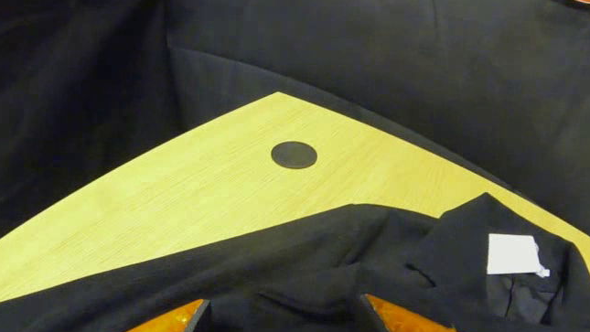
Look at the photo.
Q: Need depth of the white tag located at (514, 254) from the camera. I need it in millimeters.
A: 207 mm.
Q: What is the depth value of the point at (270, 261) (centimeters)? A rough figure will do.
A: 18 cm.
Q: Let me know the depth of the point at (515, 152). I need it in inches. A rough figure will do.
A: 15 in.
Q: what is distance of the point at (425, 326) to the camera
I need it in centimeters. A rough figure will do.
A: 10 cm.
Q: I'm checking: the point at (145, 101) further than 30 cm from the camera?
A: Yep.
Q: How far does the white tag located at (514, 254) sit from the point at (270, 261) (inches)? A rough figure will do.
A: 9 in.
